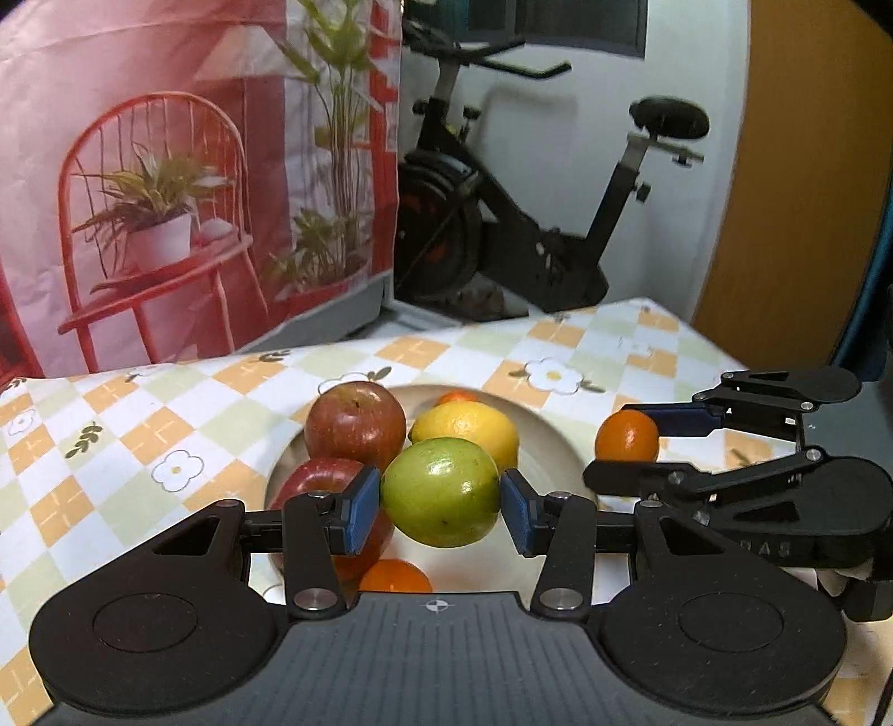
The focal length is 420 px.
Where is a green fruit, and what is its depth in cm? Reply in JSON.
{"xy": [441, 487], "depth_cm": 13.9}
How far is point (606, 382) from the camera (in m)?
0.362
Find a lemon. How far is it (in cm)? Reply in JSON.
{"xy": [475, 422], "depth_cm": 23.1}
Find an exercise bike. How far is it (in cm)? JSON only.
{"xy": [445, 238], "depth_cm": 123.4}
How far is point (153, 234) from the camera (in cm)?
59.7
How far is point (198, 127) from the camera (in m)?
0.577
